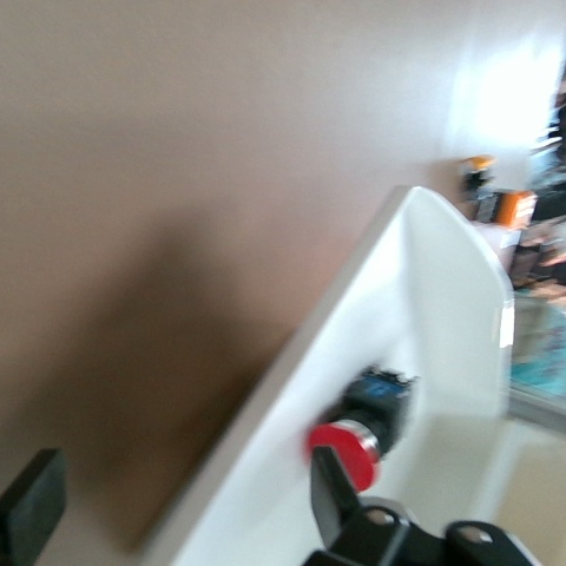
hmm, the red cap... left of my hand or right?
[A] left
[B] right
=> B
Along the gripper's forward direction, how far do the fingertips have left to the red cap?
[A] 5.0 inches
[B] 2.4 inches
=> B
